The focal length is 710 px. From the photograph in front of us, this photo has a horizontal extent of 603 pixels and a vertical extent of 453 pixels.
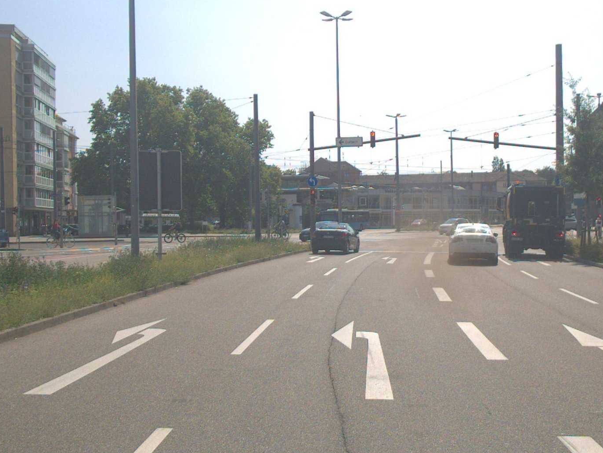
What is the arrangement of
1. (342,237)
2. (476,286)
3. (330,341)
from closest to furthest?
(330,341) → (476,286) → (342,237)

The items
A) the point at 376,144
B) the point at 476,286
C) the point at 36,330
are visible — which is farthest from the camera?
the point at 376,144

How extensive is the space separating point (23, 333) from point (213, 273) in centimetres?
1035

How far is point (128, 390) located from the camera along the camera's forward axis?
650 cm

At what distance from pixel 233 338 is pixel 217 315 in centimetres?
244

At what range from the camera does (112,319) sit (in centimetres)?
1136

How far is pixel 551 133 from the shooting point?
39107 mm

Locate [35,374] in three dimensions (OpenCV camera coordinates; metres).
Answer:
(-2.63, 1.39, 7.23)

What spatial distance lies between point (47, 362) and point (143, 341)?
154 centimetres

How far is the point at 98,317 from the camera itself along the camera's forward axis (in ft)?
37.3

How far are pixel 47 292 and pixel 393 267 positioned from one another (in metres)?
13.4

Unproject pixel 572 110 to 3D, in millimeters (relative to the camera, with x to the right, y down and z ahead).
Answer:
(11939, -4873, 30498)

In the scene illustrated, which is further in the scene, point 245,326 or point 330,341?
point 245,326

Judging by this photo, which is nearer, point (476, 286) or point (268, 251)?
point (476, 286)

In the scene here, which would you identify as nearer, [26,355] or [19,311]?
[26,355]

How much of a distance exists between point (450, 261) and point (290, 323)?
17227 mm

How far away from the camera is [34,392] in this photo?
643 cm

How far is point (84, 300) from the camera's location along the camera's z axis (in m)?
11.9

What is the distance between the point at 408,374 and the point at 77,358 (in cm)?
363

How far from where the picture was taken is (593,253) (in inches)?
1048

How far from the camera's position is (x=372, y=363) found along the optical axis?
7.83 m

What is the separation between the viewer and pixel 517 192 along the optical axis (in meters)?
31.0

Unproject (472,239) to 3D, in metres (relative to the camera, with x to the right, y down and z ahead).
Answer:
(6.21, 0.44, 25.49)
